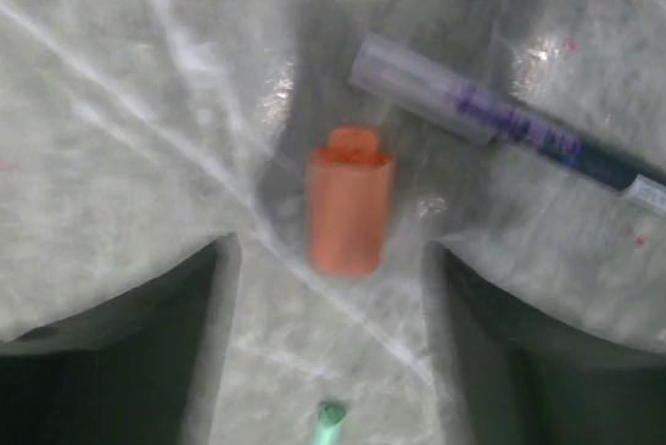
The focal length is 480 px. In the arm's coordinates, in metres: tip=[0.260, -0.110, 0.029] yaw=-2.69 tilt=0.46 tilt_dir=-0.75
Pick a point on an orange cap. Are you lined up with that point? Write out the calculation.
Orange cap: at (350, 174)
Where the gripper would land: (331, 250)
Error right in the picture ≈ 0.007 m
Error up in the picture ≈ 0.029 m
Picture right, in the arm's axes = (cos(yaw), sin(yaw)) = (cos(-2.69), sin(-2.69)) = (-0.900, -0.436)
Picture up, in the arm's axes = (-sin(yaw), cos(yaw)) = (0.436, -0.900)
Move = error right · picture right + error up · picture up = 0.007 · (-0.900, -0.436) + 0.029 · (0.436, -0.900) = (0.006, -0.029) m
Target = tip + move = (0.260, -0.110) + (0.006, -0.029) = (0.266, -0.139) m
Distance to move = √(0.006² + (-0.029)²) = 0.030 m
Lined up (within 0.02 m)? 0.030 ≥ 0.02, so no
